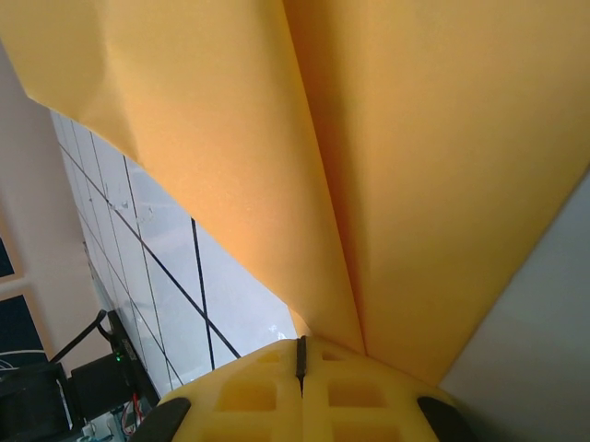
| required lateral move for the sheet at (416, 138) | Right |
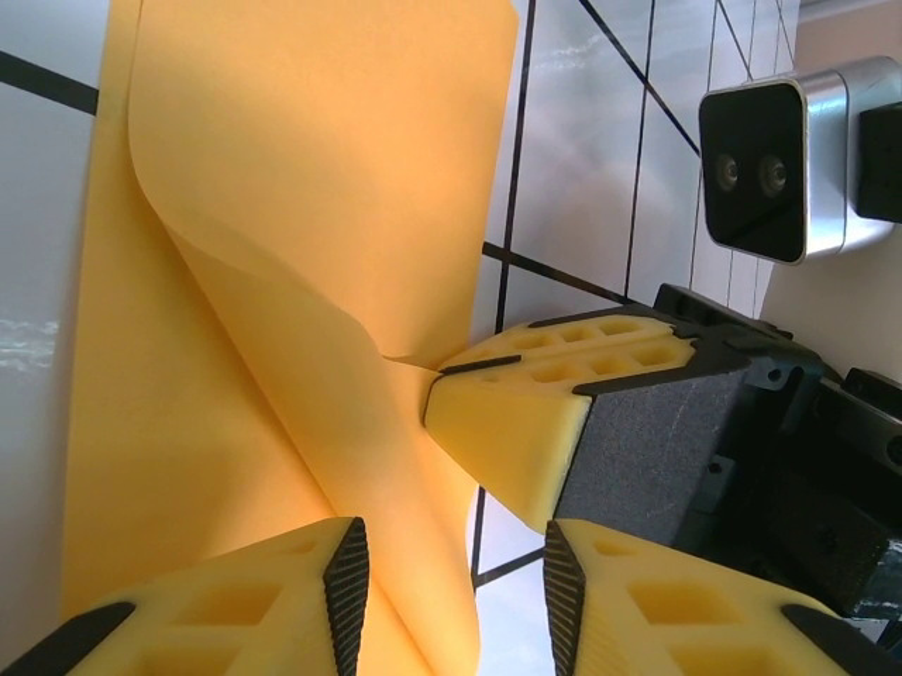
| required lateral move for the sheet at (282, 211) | Left |
